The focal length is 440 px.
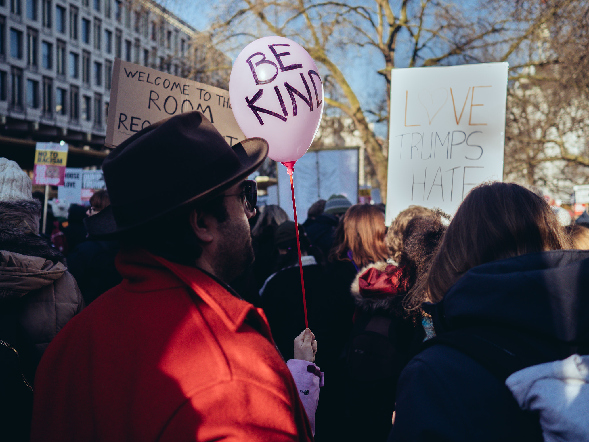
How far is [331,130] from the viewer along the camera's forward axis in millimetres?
16734

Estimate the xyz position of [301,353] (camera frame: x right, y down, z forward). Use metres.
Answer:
(0.03, 0.56, 1.85)

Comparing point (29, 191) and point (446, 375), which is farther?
point (29, 191)

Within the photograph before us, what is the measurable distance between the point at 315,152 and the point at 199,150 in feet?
25.9

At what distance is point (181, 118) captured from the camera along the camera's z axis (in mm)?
1165

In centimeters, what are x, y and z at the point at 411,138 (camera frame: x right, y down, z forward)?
(97, -68, 360)

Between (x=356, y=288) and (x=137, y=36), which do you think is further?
(x=137, y=36)

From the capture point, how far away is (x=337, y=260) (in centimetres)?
312

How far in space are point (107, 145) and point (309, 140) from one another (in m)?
1.26

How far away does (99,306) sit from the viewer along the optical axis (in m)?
1.17

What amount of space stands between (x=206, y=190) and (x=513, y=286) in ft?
2.64

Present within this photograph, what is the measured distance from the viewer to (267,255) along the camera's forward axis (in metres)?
4.25

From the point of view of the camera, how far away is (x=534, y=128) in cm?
1537

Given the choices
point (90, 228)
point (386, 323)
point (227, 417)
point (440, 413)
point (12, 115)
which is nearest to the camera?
point (227, 417)

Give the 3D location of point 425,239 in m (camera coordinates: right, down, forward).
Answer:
(0.68, 0.10, 2.26)

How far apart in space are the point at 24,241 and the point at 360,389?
180 centimetres

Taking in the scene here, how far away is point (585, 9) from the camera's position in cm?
605

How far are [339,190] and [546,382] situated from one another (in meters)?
7.87

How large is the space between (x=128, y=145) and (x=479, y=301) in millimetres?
1014

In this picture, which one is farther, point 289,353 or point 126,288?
point 289,353

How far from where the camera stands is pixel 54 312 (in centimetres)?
192

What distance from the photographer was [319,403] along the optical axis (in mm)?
3033

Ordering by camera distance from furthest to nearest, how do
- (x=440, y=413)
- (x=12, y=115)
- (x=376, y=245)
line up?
(x=12, y=115) → (x=376, y=245) → (x=440, y=413)
